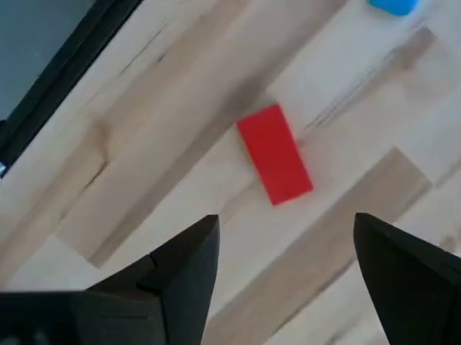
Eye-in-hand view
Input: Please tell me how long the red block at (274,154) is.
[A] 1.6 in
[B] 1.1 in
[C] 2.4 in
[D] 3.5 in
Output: C
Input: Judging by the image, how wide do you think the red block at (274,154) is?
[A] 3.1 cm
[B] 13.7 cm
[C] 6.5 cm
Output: A
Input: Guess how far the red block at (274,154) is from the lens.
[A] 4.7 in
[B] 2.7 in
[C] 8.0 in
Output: C
